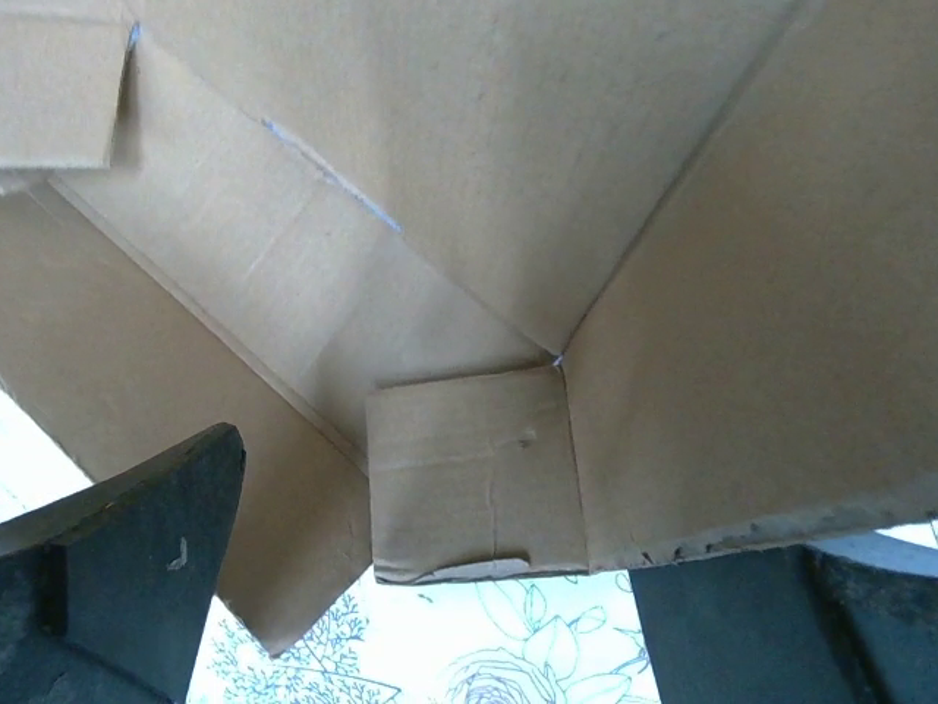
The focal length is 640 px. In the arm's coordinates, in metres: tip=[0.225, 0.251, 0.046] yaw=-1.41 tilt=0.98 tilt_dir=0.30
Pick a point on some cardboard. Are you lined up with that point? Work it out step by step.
Cardboard: pixel (37, 65)
Where the gripper would land, going straight down: (433, 435)
Offset right in the image: about -0.119 m
Offset up in the image: about 0.110 m
Image right, in the arm's axes = (cos(yaw), sin(yaw)) = (cos(-1.41), sin(-1.41)) = (0.160, -0.987)
Image up, in the arm's axes = (-sin(yaw), cos(yaw)) = (0.987, 0.160)
Move = offset right * image right + offset up * image up = -0.119 * (0.160, -0.987) + 0.110 * (0.987, 0.160) = (0.090, 0.135) m
New position = tip + move = (0.225, 0.251) + (0.090, 0.135) = (0.315, 0.386) m
Distance to move = sqrt(0.090^2 + 0.135^2) = 0.162 m
Lined up (within 0.02 m)? 0.162 >= 0.02, so no
